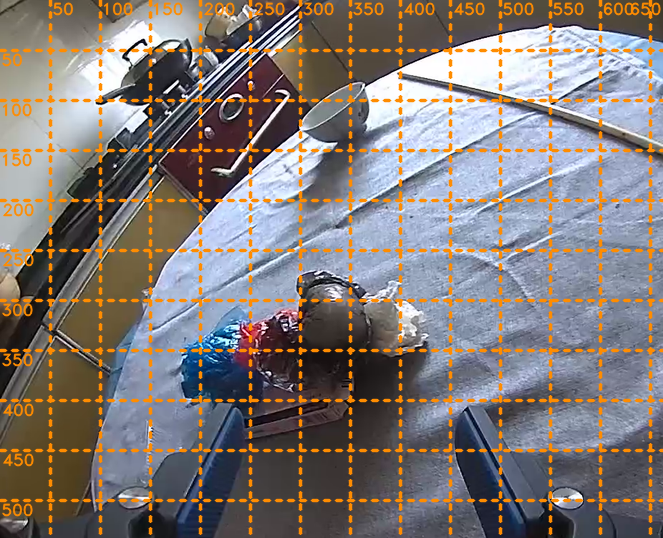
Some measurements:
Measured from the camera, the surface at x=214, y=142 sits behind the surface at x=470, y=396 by 78.5 centimetres.
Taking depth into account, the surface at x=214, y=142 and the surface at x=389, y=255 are 78.6 centimetres apart.
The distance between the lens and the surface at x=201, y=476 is 8.6 centimetres.
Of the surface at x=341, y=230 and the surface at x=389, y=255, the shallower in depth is the surface at x=389, y=255.
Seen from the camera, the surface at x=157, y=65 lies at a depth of 122.1 centimetres.
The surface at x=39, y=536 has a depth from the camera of 6.3 centimetres.
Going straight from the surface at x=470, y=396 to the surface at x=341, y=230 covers 26.9 centimetres.
